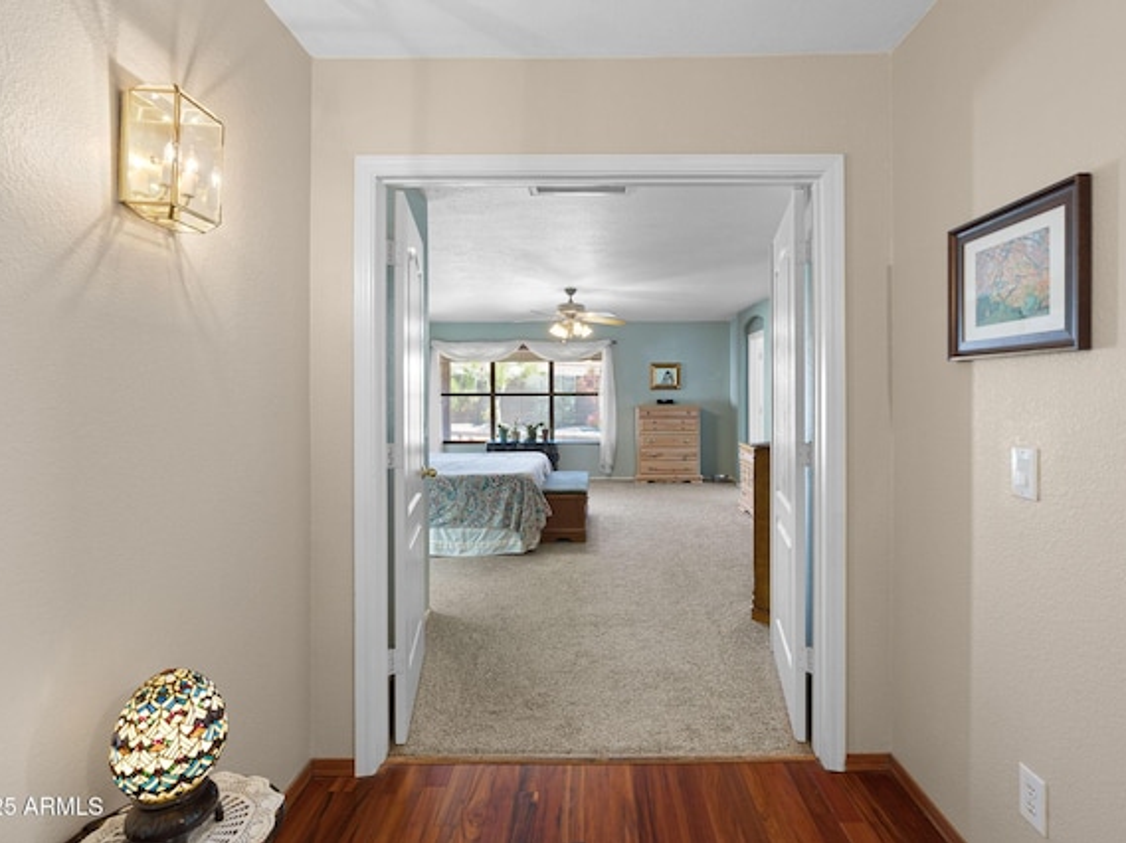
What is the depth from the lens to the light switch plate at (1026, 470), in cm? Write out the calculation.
Edges: (1024, 446), (1024, 500)
Real span parallel to the image plane ≈ 12.8 cm
Span in the image = 500 - 446 = 54 px
Focal length ≈ 660 px
Depth = focal length · real span / span in the image = 660 · 12.8 / 54 = 156.4 cm
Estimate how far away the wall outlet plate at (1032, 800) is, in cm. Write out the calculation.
Edges: (1020, 763), (1046, 837)
Real span parallel to the image plane ≈ 18.2 cm
Span in the image = √((1046 - 1020)² + (837 - 763)²) = 78 px
Depth = focal length · real span / span in the image = 660 · 18.2 / 78 = 154.0 cm
